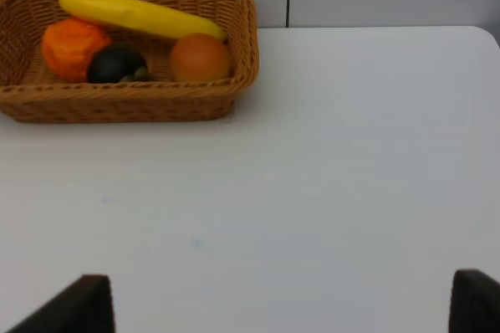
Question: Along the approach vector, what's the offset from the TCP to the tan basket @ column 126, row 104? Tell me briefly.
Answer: 38.8 cm from the fingertips.

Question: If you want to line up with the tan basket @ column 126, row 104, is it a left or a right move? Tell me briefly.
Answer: Left, that's it.

